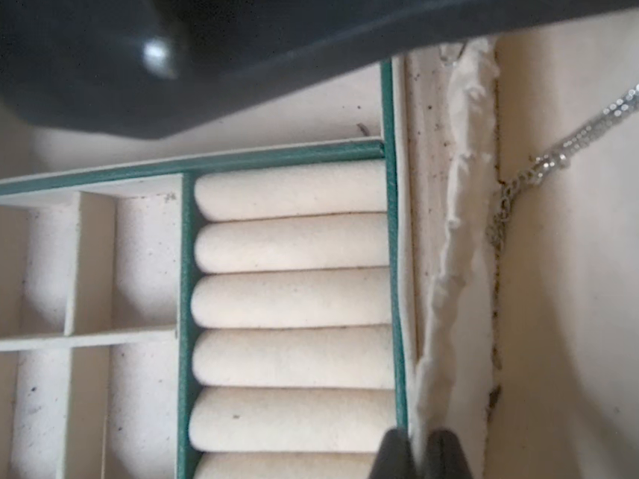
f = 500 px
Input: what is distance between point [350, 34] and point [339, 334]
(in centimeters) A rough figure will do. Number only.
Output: 9
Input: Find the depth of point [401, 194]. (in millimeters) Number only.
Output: 125
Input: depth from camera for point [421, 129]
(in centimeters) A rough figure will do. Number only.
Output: 13
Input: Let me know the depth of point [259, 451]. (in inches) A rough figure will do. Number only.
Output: 6
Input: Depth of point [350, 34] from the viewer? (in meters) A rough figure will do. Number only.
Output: 0.06
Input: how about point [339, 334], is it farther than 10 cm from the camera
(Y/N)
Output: Y
